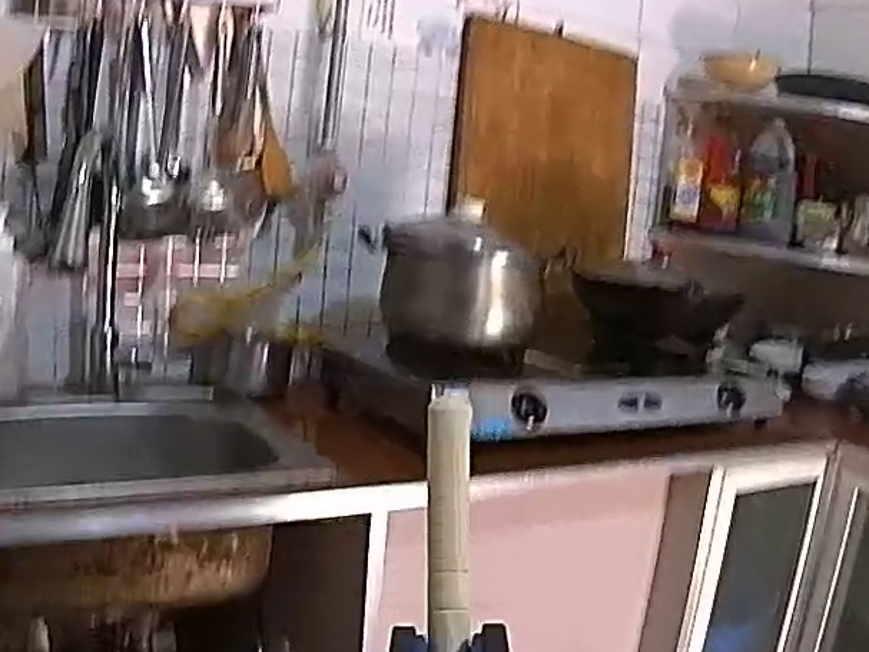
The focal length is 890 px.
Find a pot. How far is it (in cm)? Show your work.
Pixel: (457, 284)
Opposite edges: (379, 306), (541, 261)
Span in the image = sqrt((541 - 379)^2 + (306 - 261)^2) = 168 px
Real span ≈ 24.1 cm
Distance = focal length * real span / span in the image = 890 * 24.1 / 168 = 127.7 cm
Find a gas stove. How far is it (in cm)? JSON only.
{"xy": [607, 387], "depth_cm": 126.0}
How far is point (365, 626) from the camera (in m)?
1.06
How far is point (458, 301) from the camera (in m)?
1.22
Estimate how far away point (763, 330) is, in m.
2.08
